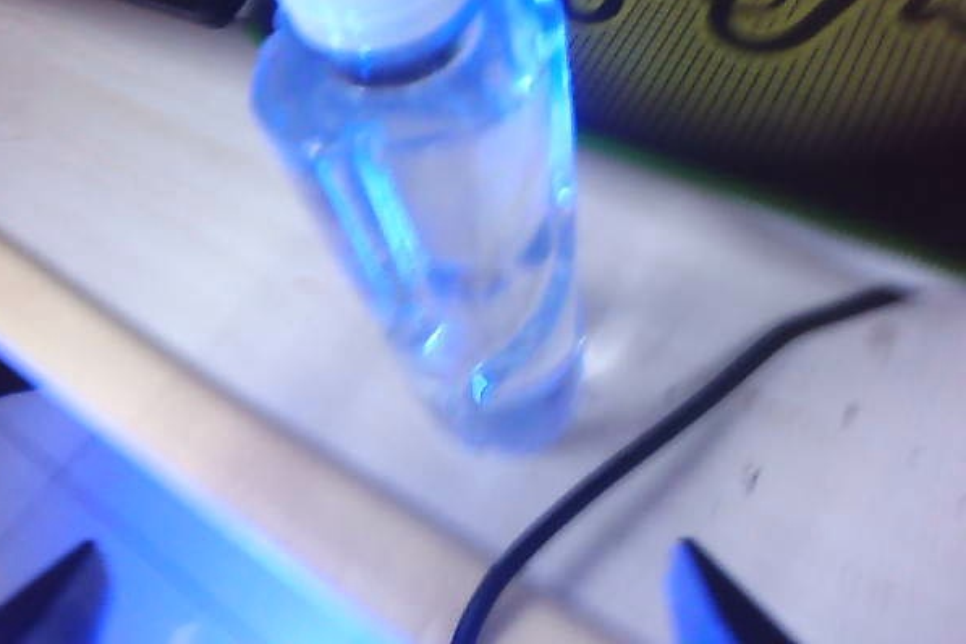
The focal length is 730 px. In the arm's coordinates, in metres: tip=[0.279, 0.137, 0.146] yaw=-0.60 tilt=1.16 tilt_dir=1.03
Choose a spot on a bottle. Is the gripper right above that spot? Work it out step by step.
Bottle: at (434, 191)
Going straight down, the gripper lands: below the picture
Offset right in the picture ≈ 0.005 m
Offset up in the picture ≈ 0.055 m
Picture right, in the arm's axes = (cos(yaw), sin(yaw)) = (cos(-0.60), sin(-0.60)) = (0.825, -0.565)
Picture up, in the arm's axes = (-sin(yaw), cos(yaw)) = (0.565, 0.825)
Move = offset right × picture right + offset up × picture up = 0.005 × (0.825, -0.565) + 0.055 × (0.565, 0.825) = (0.035, 0.043) m
Target = tip + move = (0.279, 0.137) + (0.035, 0.043) = (0.314, 0.180) m
Length of the move = √(0.035² + 0.043²) = 0.055 m
Lined up (within 0.02 m)? 0.055 ≥ 0.02, so no
